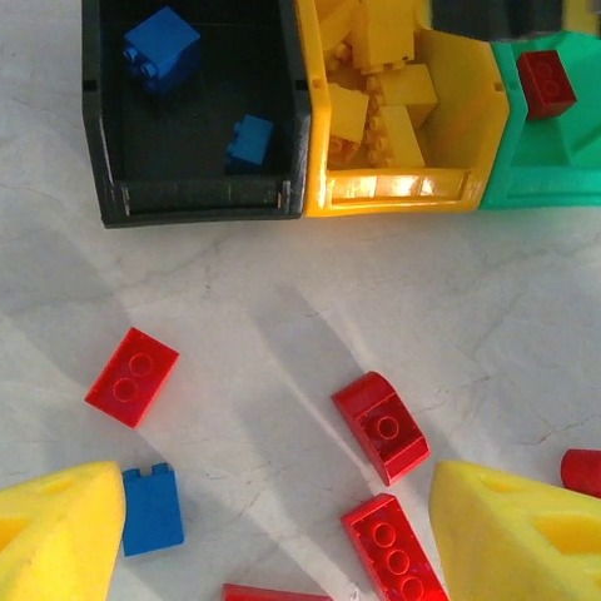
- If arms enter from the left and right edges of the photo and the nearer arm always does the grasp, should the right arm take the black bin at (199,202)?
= no
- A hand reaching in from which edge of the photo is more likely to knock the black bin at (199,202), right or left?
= left
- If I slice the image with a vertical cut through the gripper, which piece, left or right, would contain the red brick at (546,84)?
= right
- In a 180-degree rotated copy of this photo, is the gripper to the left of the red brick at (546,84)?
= no
